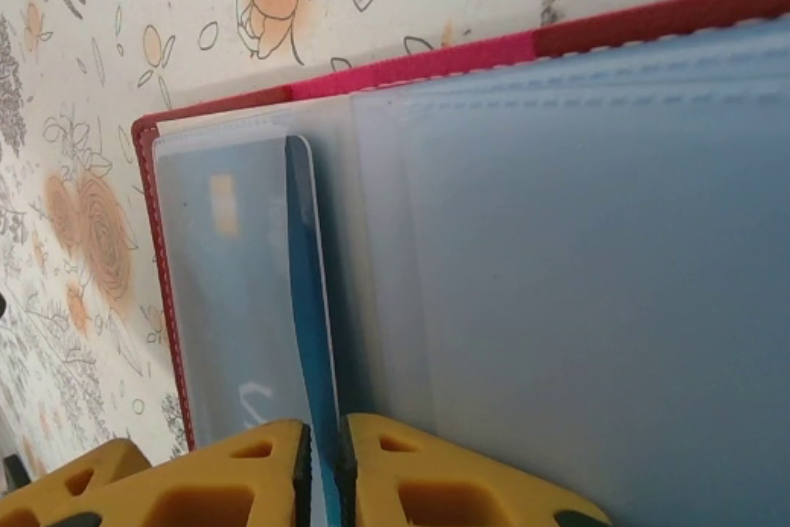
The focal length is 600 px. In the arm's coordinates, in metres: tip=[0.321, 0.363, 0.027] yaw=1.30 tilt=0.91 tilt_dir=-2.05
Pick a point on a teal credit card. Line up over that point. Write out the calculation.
Teal credit card: at (308, 276)
Spot straight below the gripper: (344, 438)
Error right in the image: about -0.009 m
Error up in the image: about 0.025 m
Image right, in the arm's axes = (cos(yaw), sin(yaw)) = (cos(1.30), sin(1.30)) = (0.267, 0.964)
Image up, in the arm's axes = (-sin(yaw), cos(yaw)) = (-0.964, 0.267)
Move = error right * image right + error up * image up = -0.009 * (0.267, 0.964) + 0.025 * (-0.964, 0.267) = (-0.027, -0.002) m
Target = tip + move = (0.321, 0.363) + (-0.027, -0.002) = (0.294, 0.361) m
Distance to move = sqrt((-0.027)^2 + (-0.002)^2) = 0.027 m
Lined up before the move (within 0.02 m)? 0.027 >= 0.02, so no
